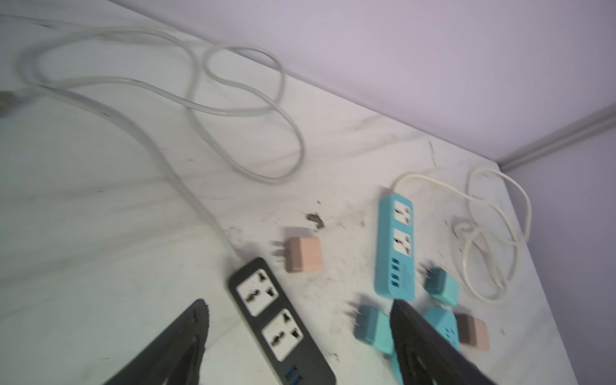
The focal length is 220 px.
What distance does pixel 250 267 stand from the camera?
9.78 inches

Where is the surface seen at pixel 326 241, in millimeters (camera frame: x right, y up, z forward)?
(36, -75, 332)

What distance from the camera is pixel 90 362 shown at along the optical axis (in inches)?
7.73

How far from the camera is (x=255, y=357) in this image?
24.4cm

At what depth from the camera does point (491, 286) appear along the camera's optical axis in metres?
0.436

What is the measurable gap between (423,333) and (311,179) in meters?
0.298

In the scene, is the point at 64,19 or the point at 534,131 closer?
the point at 64,19

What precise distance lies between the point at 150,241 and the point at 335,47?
0.431m

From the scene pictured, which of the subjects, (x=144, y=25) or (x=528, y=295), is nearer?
(x=144, y=25)

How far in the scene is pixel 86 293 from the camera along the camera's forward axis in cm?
21.2

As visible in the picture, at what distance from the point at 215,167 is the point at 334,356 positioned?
28.3 centimetres

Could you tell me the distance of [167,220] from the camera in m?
0.262

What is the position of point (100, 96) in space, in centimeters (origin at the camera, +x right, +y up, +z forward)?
(-26.9, 11.6, 28.7)

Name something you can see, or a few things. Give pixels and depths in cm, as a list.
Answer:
- pink plug [304,254]: 28.2 cm

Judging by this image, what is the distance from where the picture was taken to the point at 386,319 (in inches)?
11.64

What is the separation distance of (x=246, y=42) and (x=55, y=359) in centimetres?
48.5

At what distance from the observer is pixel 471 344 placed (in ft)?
1.110

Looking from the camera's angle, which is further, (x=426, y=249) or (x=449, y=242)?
(x=449, y=242)
